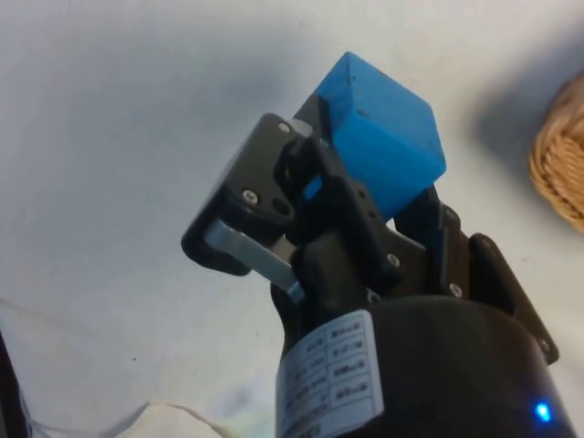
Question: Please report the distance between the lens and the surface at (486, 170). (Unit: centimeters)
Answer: 41.2

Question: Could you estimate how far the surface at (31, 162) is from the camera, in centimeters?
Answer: 39.7

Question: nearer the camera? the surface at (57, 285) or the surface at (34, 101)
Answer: surface at (34, 101)

